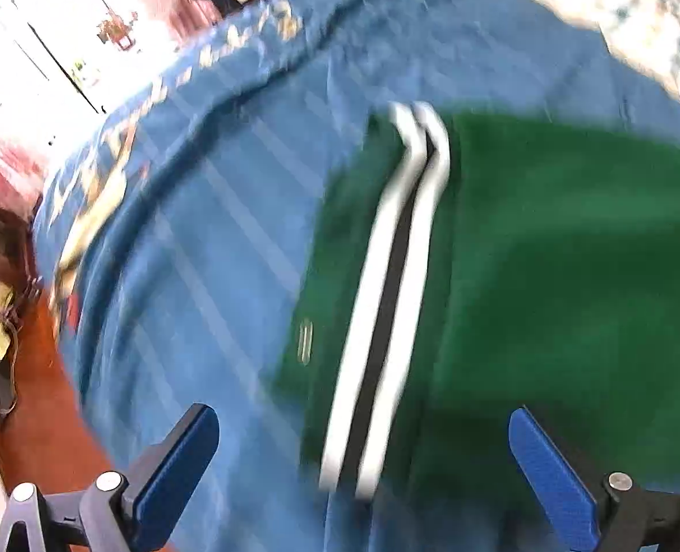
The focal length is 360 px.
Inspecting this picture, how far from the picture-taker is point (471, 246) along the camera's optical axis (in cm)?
20.9

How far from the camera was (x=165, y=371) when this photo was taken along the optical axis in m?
0.249

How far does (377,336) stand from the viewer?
201mm

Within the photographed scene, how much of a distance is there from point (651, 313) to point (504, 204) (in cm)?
13.2

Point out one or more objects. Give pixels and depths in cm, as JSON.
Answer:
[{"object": "blue bedspread", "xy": [198, 234], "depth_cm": 29.3}, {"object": "green striped garment", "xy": [591, 286], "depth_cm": 18.4}]

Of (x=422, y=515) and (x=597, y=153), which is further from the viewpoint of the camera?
(x=597, y=153)

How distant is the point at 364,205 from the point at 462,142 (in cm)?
9.1

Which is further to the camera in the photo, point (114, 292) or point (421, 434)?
point (114, 292)

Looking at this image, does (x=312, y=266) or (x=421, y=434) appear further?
(x=312, y=266)

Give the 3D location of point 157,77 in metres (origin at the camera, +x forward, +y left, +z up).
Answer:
(0.442, 0.292, 0.318)

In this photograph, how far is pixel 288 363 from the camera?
0.222 meters

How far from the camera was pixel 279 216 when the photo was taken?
0.939 ft

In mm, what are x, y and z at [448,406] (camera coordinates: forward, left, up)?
(182, -60, -73)

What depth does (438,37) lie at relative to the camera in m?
0.353

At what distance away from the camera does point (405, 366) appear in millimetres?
192

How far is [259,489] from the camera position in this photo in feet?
0.656

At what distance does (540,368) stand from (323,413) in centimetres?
12.9

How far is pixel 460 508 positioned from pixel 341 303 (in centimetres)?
14.7
